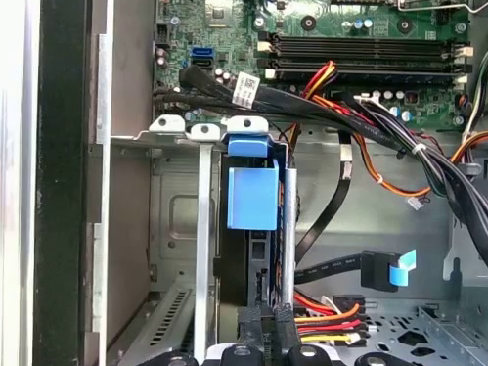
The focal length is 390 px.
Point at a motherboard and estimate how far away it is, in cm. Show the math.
Position in the image: (268, 2)
Edges: (155, 27), (468, 27)
Size in pixels = 468 − 155 = 313 px
True size ≈ 24.2 cm
Distance from the camera = focal length × true size / size in pixels = 390 × 24.2 / 313 = 30.2 cm
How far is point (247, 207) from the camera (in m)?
0.164
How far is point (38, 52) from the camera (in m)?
0.151
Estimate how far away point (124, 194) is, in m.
0.250
